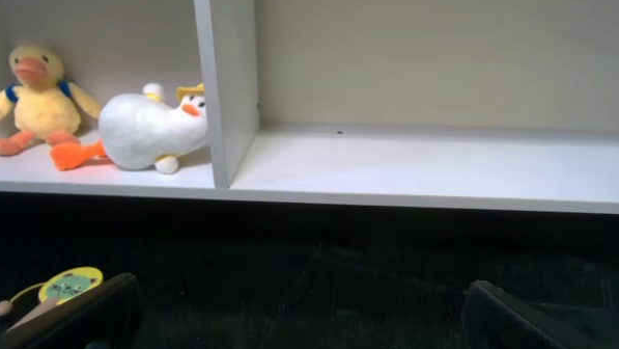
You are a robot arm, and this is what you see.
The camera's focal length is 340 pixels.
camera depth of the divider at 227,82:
318 mm
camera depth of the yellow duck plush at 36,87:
384 mm
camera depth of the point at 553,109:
476 mm
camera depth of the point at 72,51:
425 mm
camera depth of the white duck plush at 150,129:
338 mm
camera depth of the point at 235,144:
353 mm
